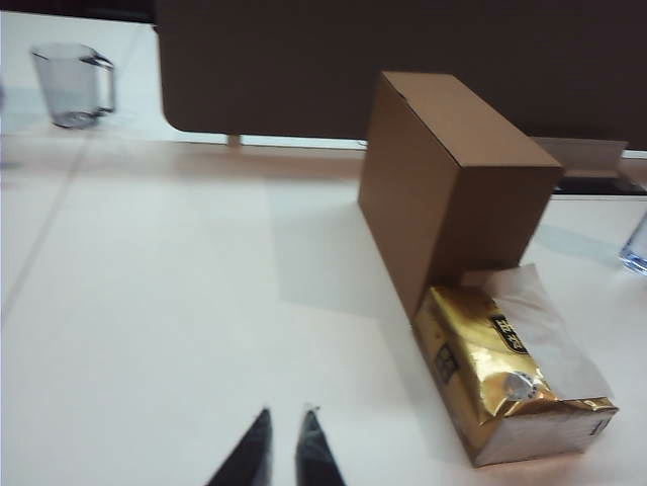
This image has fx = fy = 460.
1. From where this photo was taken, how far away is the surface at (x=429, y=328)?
400 mm
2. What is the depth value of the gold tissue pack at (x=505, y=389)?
322 mm
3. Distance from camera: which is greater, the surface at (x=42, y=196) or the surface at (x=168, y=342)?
The surface at (x=42, y=196)
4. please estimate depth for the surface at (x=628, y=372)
433 mm
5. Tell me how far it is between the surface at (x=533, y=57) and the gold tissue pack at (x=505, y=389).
576 mm
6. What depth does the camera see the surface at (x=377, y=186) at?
543 mm
